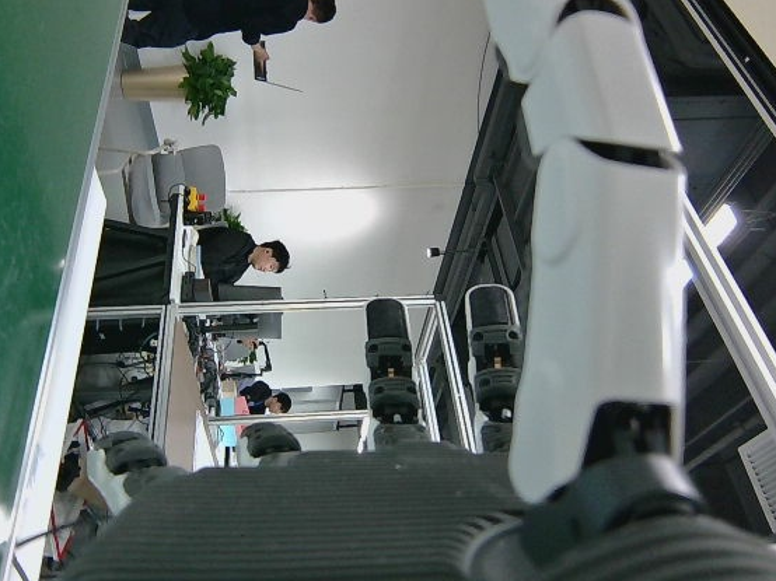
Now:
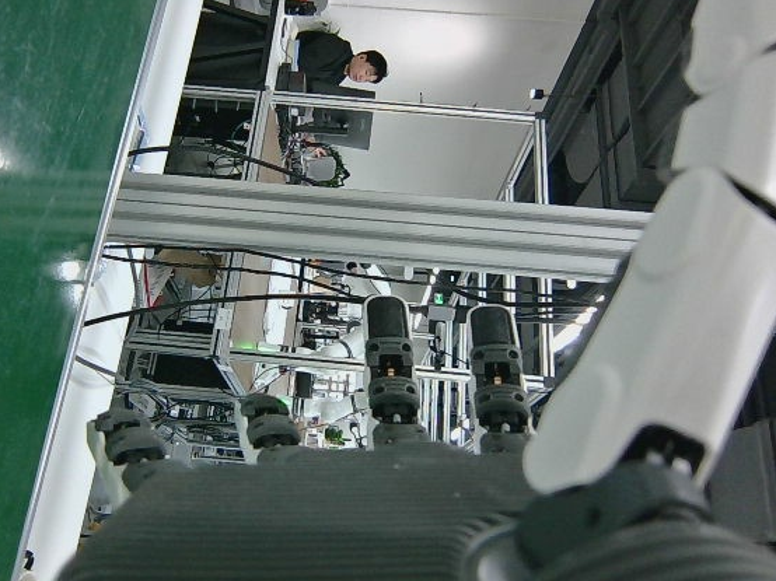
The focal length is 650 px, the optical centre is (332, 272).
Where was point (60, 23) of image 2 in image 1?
out of view
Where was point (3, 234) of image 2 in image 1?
out of view
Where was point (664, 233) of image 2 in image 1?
moved
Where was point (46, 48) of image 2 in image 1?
out of view
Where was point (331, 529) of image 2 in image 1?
on the gripper
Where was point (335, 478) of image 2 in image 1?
on the gripper
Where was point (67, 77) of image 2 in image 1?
out of view
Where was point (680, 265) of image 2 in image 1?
moved
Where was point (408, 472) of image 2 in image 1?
on the gripper
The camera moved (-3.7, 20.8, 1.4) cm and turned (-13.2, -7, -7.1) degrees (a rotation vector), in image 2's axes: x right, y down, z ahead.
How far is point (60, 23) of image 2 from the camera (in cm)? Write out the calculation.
In image 1: out of view, so can't triangulate
Estimated depth ≈ 32.1 cm
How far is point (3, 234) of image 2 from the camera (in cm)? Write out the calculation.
In image 1: out of view, so can't triangulate
Estimated depth ≈ 29.2 cm
